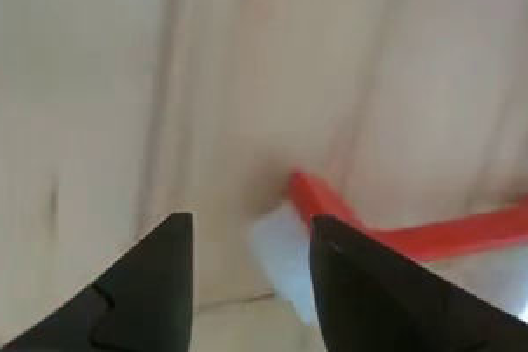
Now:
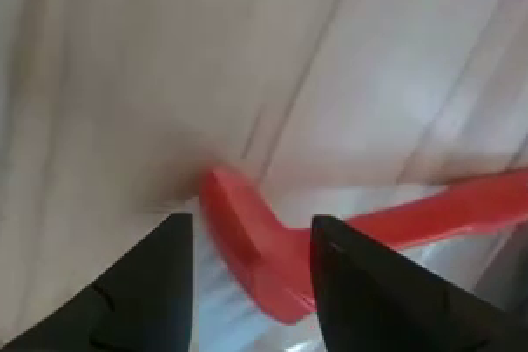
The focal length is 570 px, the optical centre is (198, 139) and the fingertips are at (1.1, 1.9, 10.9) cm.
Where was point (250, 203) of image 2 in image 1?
[333, 205]
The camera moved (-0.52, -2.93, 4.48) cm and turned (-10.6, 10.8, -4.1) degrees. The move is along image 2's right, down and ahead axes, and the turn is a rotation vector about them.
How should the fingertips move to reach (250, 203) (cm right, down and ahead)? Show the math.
In image 1: (333, 205)
Lens distortion: small
Corrected for the turn = (333, 205) rotated by (10.6, -10.8, 4.1) degrees = (221, 104)
Shift in y = 104 - 203 = -99 px
Pixels from centre = 104 - 139 = -35 px
Depth = (focal length × move down - pixels from centre × move ahead) / shift = (570 × (-2.93) - (-35) × 4.48) / (-99) = (-1670.1 - (-156.8)) / (-99) = -1513.3 / (-99) = 15.3 cm
Right of the camera = (x - centre x) × depth / focal length = (250 - 198) × 15.3 / 570 = 1.4 cm
Down from the camera = (y - centre y) × depth / focal length = (203 - 139) × 15.3 / 570 = 1.7 cm
From the fingertips = (right, down, depth) - fingertips = (1.4, 1.7, 15.3) - (1.1, 1.9, 10.9) = (0.3, -0.2, 4.4) cm
Between the fingers? no
